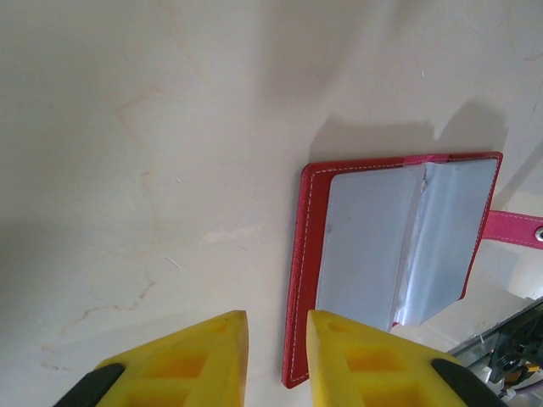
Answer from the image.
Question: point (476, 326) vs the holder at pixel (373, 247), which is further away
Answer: Point (476, 326), I'd say.

